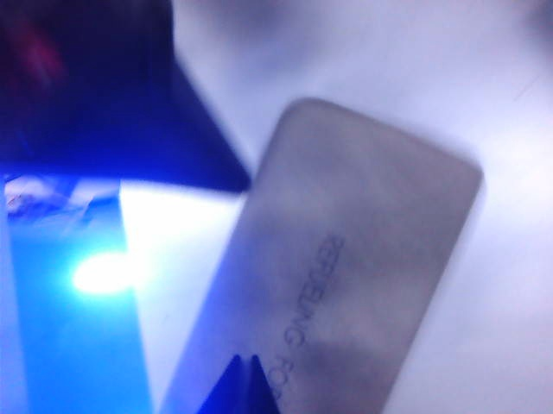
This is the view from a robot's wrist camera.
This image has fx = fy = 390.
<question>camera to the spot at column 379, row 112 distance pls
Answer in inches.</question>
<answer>6 in</answer>
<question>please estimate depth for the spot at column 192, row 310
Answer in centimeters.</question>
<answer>17 cm</answer>
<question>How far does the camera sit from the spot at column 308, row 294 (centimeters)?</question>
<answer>15 cm</answer>
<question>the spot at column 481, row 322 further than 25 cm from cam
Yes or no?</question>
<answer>no</answer>
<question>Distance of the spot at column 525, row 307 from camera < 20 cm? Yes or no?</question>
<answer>yes</answer>
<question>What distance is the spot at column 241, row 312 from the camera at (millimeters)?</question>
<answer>157 mm</answer>
